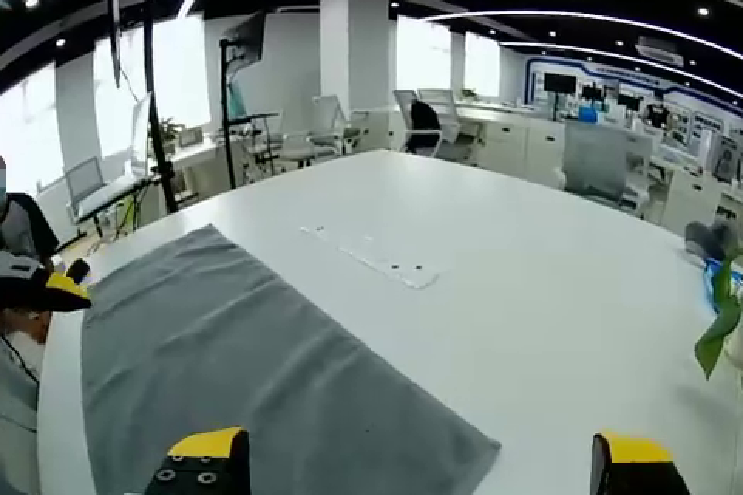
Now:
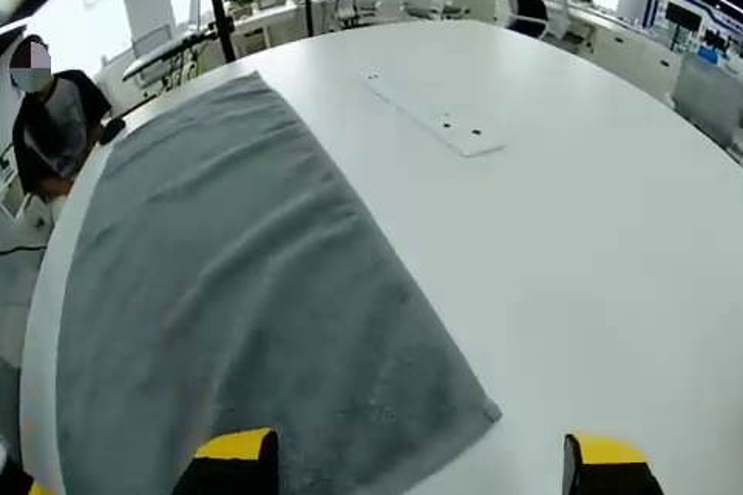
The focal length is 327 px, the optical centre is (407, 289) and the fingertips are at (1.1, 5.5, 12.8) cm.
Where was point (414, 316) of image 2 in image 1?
[422, 403]
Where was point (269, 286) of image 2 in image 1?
[317, 409]
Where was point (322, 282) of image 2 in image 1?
[353, 398]
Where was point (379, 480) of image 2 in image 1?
out of view
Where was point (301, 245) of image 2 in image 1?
[327, 375]
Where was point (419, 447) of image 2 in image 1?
[455, 481]
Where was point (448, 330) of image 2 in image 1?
[447, 405]
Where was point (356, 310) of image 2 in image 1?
[383, 410]
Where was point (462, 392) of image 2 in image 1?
[471, 439]
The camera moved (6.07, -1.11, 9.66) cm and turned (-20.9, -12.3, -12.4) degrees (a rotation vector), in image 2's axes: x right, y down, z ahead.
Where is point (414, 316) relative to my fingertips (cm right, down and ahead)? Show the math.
Same point in image 1: (422, 403)
Lens distortion: small
Without the rotation = (422, 403) rotated by (20.9, 12.3, 12.4) degrees = (480, 289)
Disparity in x = 480 - 414 = 66 px
Pixels from centre = 480 - 407 = 73 px
Depth = (focal length * move right - pixels from centre * move ahead) / disparity = (327 * 6.07 - 73 * 9.66) / 66 = (1984.89 - 705.18) / 66 = 1279.71 / 66 = 19.4 cm
Right of the camera = (x - centre x) * depth / focal length = (414 - 407) * 19.4 / 327 = 0.4 cm
Down from the camera = (y - centre y) * depth / focal length = (316 - 289) * 19.4 / 327 = 1.6 cm
Offset = (right, down, depth) - fingertips = (0.4, 1.6, 19.4) - (1.1, 5.5, 12.8) = (-0.7, -3.9, 6.6) cm
Between the fingers? no
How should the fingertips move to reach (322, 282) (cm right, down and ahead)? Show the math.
Same point in image 1: (353, 398)
Lens distortion: small
Without the rotation = (353, 398) rotated by (20.9, 12.3, 12.4) degrees = (417, 269)
Disparity in x = 417 - 322 = 95 px
Pixels from centre = 417 - 407 = 10 px
Depth = (focal length * move right - pixels from centre * move ahead) / disparity = (327 * 6.07 - 10 * 9.66) / 95 = (1984.89 - 96.6) / 95 = 1888.29 / 95 = 19.9 cm
Right of the camera: about -5.3 cm
Down from the camera: about -0.5 cm
Offset = (right, down, depth) - fingertips = (-5.3, -0.5, 19.9) - (1.1, 5.5, 12.8) = (-6.4, -6.0, 7.1) cm
Between the fingers? no
